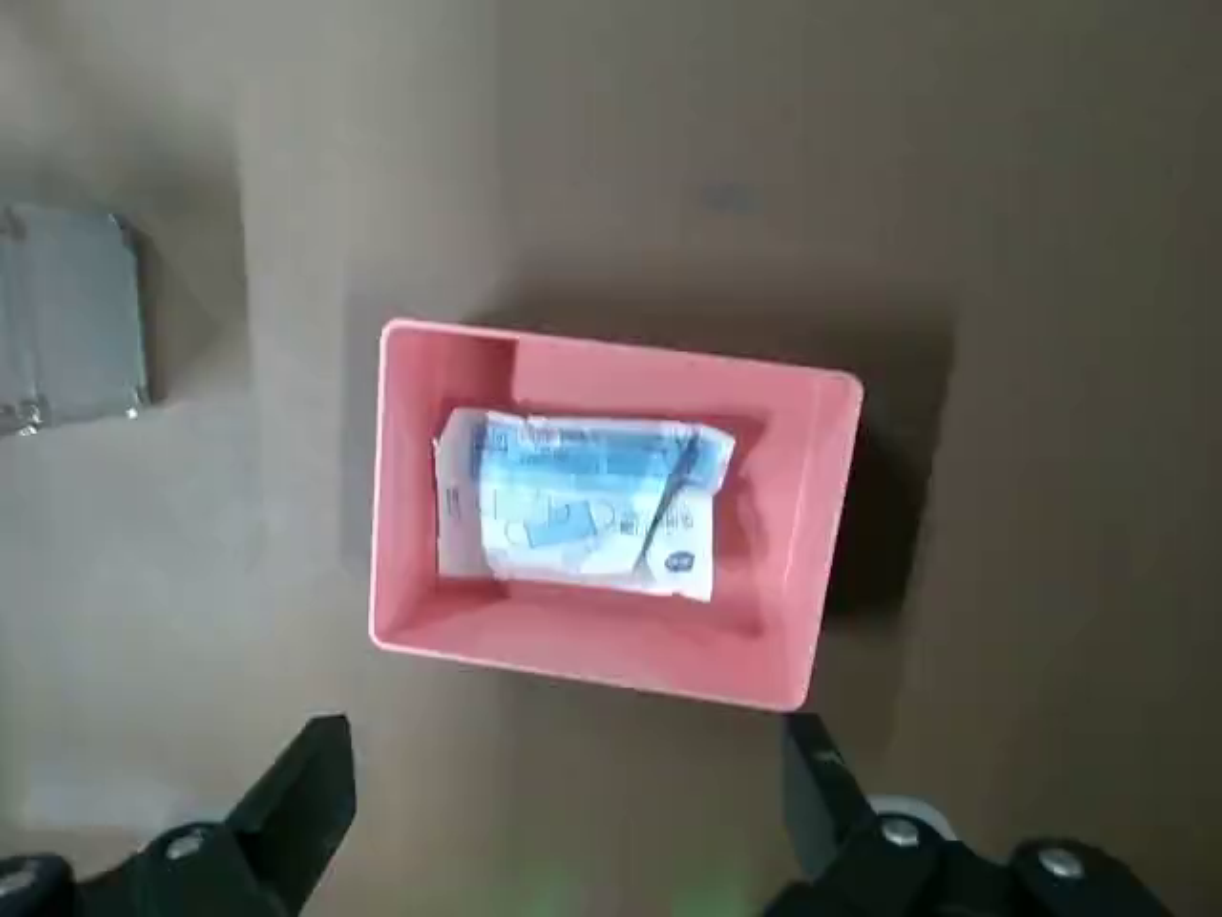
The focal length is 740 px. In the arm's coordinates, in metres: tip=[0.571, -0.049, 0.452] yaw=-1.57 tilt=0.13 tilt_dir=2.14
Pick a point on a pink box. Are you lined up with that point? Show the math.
Pink box: pixel (611, 660)
Going straight down, the gripper lands at: (666, 429)
Error right in the picture ≈ -0.037 m
Error up in the picture ≈ -0.169 m
Picture right, in the arm's axes = (cos(yaw), sin(yaw)) = (cos(-1.57), sin(-1.57)) = (0.001, -1.000)
Picture up, in the arm's axes = (-sin(yaw), cos(yaw)) = (1.000, 0.001)
Move = error right * picture right + error up * picture up = -0.037 * (0.001, -1.000) + (-0.169) * (1.000, 0.001) = (-0.169, 0.037) m
Target = tip + move = (0.571, -0.049) + (-0.169, 0.037) = (0.402, -0.012) m
Distance to move = sqrt((-0.169)^2 + 0.037^2) = 0.173 m
Lined up (within 0.02 m)? 0.173 >= 0.02, so no
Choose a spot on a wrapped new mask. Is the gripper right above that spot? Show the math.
Wrapped new mask: pixel (577, 501)
Going straight down, the gripper lands at: (666, 429)
Error right in the picture ≈ -0.069 m
Error up in the picture ≈ -0.058 m
Picture right, in the arm's axes = (cos(yaw), sin(yaw)) = (cos(-1.57), sin(-1.57)) = (0.001, -1.000)
Picture up, in the arm's axes = (-sin(yaw), cos(yaw)) = (1.000, 0.001)
Move = error right * picture right + error up * picture up = -0.069 * (0.001, -1.000) + (-0.058) * (1.000, 0.001) = (-0.058, 0.069) m
Target = tip + move = (0.571, -0.049) + (-0.058, 0.069) = (0.513, 0.020) m
Distance to move = sqrt((-0.058)^2 + 0.069^2) = 0.090 m
Lined up (within 0.02 m)? 0.090 >= 0.02, so no
